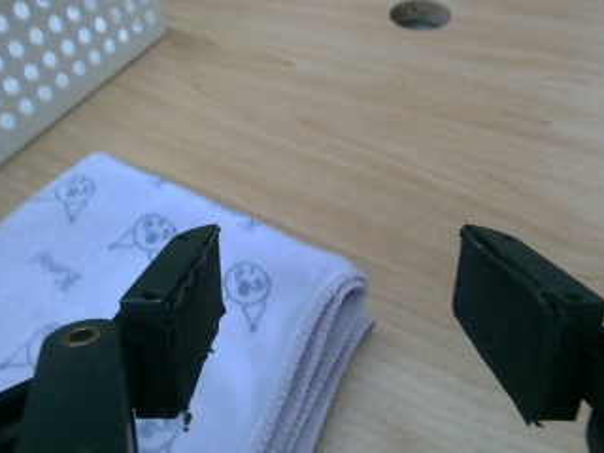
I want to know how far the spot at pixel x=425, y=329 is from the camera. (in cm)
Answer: It's roughly 18cm from the lens.
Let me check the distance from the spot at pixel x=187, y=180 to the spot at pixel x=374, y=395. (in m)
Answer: ~0.15m
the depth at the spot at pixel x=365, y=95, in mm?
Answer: Looks like 275mm.
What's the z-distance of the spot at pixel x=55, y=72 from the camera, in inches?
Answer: I'd say 10in.
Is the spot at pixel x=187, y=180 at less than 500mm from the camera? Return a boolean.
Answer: True
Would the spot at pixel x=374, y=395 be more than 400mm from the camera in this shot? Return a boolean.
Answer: False
